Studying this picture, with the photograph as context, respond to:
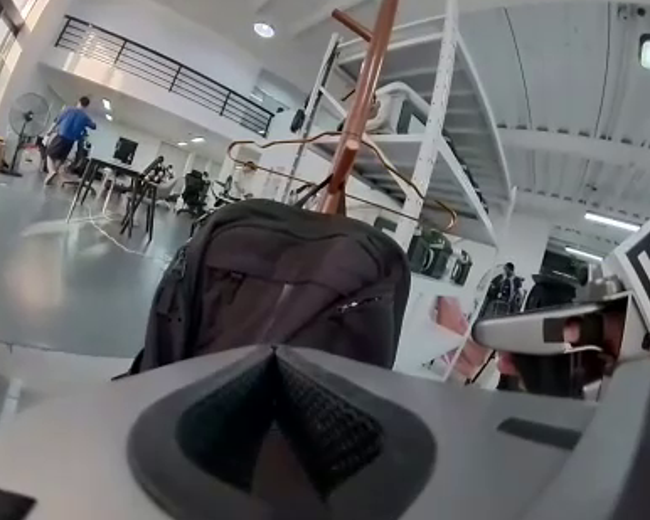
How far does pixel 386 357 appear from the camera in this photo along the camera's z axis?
29.9 centimetres

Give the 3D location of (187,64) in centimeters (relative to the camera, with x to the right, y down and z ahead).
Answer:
(-315.6, -476.3, 443.1)

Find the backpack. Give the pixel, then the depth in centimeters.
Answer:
[278,290], 28.5 centimeters

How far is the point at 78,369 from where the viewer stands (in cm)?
71.3

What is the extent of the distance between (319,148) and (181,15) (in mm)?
6842

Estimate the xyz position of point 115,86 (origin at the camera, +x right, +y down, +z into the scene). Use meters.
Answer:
(-4.502, -3.819, 3.547)

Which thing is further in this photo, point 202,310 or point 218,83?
point 218,83

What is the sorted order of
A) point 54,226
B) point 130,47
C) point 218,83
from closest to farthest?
1. point 54,226
2. point 130,47
3. point 218,83

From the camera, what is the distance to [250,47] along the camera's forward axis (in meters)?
5.081

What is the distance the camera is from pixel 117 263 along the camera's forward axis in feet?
5.203

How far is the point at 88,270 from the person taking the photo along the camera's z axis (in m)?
1.288

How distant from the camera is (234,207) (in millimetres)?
287

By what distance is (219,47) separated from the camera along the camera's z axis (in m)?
4.731

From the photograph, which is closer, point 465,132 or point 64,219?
point 465,132

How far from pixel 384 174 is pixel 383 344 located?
1.204 m

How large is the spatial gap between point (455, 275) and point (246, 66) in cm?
706.9

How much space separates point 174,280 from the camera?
25.4 cm

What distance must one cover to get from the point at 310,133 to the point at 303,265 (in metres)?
0.940
